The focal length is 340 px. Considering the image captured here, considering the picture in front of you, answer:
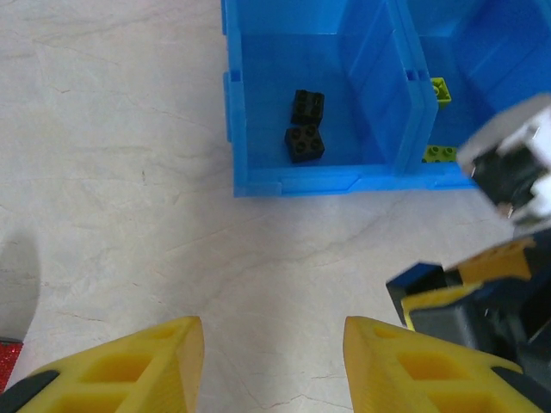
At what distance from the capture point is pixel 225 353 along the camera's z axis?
29.3cm

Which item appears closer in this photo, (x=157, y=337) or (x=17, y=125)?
(x=157, y=337)

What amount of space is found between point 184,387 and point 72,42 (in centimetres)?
44.2

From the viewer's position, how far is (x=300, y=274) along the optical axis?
12.68 inches

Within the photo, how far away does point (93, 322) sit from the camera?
29.1cm

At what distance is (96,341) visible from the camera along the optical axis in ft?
0.939

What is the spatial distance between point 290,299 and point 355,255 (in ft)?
0.257

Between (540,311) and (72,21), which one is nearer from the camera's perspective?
(540,311)

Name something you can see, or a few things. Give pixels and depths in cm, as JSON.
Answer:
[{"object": "blue containers", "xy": [294, 182], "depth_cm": 30.0}]

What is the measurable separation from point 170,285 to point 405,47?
0.292m

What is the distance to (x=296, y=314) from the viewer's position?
0.310m

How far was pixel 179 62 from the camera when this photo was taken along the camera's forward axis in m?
0.392

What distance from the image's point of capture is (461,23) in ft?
1.367

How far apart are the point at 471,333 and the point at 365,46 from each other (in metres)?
0.304

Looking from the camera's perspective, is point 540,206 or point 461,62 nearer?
point 540,206

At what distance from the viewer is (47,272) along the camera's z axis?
0.301 meters

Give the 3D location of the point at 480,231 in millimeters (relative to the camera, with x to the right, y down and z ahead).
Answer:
(223, 25, 356)

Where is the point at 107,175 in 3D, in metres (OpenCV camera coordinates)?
(-0.164, -0.032, 0.337)
